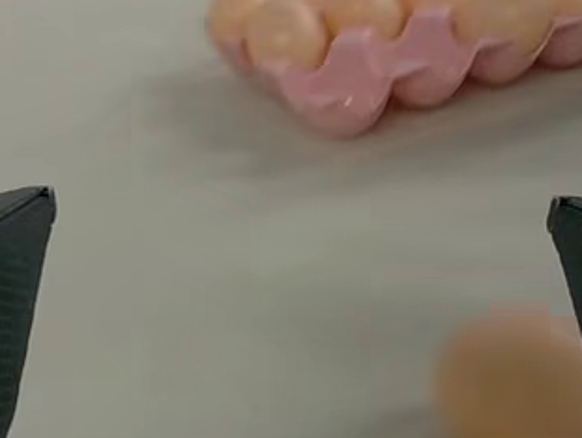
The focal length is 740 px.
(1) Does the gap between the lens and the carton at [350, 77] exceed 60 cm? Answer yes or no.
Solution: No.
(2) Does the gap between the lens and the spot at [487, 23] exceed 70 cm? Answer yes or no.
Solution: No.
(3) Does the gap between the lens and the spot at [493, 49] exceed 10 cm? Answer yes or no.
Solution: Yes.
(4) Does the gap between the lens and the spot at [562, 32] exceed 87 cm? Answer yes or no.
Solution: No.
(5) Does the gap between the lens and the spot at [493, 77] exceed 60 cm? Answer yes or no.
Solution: No.
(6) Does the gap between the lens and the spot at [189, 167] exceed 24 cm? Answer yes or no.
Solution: Yes.
